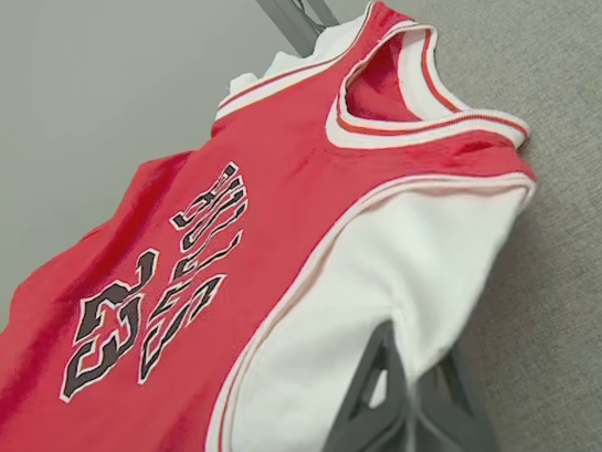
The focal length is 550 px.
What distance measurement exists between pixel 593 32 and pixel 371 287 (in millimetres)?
189

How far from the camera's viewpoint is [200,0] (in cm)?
69.5

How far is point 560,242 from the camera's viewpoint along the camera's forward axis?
0.573 feet

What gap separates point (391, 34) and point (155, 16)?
457 millimetres

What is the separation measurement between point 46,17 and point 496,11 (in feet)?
1.924

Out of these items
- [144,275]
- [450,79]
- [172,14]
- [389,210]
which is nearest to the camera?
[389,210]

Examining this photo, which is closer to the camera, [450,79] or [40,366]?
[450,79]

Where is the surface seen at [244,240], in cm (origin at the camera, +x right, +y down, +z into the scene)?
(-2.7, 0.7, 27.3)

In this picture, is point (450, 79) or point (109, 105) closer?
point (450, 79)

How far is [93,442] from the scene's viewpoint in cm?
26.5

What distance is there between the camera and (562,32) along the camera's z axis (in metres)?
0.246

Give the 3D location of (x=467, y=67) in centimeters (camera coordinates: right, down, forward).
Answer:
(8.8, -8.4, 27.9)

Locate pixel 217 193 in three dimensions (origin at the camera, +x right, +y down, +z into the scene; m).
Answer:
(-0.049, -0.019, 0.341)

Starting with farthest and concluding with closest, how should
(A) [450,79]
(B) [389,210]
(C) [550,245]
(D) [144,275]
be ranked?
(D) [144,275] → (A) [450,79] → (C) [550,245] → (B) [389,210]

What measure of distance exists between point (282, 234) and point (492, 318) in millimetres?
107

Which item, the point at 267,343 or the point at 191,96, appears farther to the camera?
the point at 191,96

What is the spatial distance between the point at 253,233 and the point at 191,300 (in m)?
0.043

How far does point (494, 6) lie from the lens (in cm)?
30.7

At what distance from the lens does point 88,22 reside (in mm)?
709

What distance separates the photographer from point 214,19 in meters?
0.708

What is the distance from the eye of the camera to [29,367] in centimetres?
35.8

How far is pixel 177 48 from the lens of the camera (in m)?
0.730

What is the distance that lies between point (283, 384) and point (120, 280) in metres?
0.246
